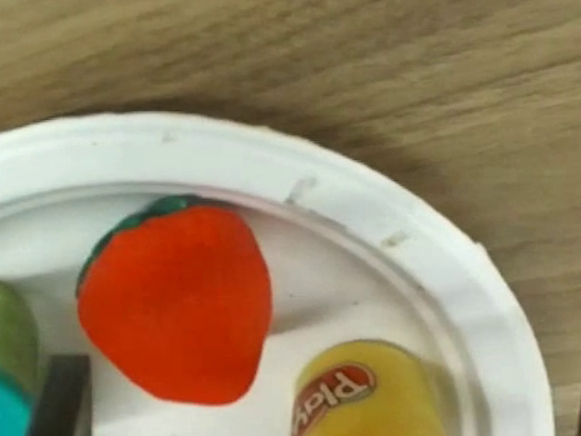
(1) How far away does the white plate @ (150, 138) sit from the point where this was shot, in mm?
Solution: 199 millimetres
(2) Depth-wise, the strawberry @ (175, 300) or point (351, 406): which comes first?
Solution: the strawberry @ (175, 300)
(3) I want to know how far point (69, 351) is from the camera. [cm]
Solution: 24.6 centimetres
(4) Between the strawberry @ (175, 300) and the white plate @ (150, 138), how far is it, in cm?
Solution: 3.6 centimetres
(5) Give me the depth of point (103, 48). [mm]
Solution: 211 millimetres
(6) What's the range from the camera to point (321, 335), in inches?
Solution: 9.9 inches
